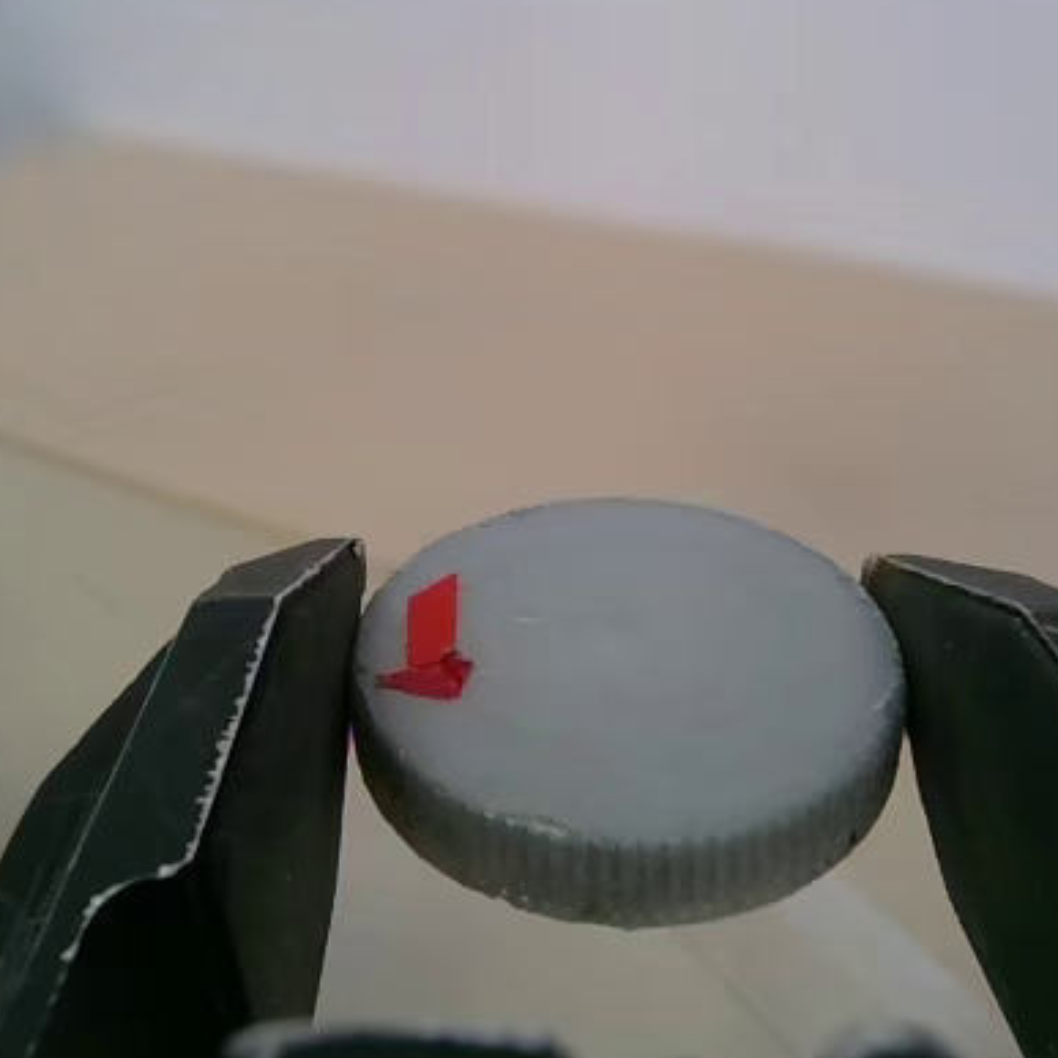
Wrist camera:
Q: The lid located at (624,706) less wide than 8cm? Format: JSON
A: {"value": true}
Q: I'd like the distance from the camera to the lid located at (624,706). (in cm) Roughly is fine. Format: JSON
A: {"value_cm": 8}
